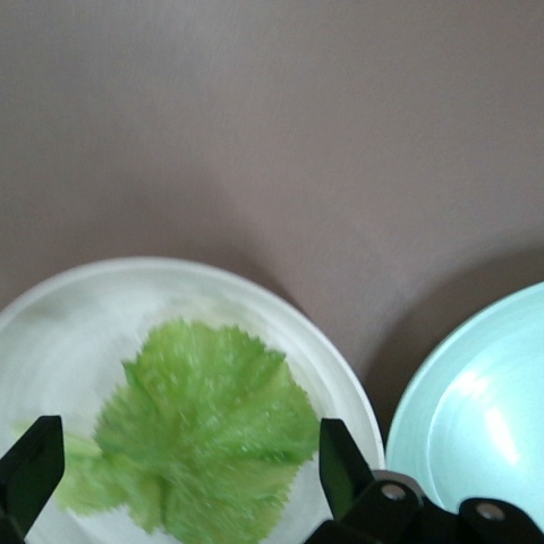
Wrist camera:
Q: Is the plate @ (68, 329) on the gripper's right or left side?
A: left
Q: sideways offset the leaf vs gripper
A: 3 mm right
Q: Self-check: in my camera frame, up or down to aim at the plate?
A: up
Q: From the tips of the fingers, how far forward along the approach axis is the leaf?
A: 51 mm
